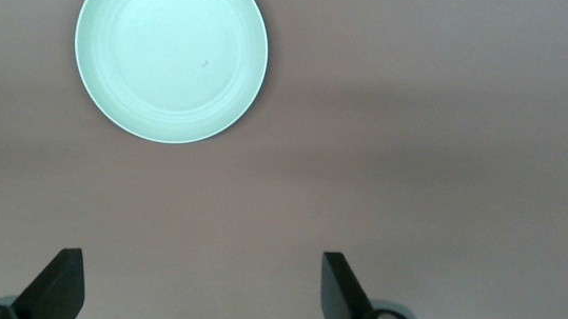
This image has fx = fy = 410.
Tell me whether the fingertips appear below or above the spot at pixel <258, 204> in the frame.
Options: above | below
below

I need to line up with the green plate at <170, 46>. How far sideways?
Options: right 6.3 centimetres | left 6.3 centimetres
left 6.3 centimetres

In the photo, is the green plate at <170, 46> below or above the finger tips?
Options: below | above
above

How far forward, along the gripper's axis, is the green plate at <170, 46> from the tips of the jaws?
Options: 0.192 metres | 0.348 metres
0.348 metres

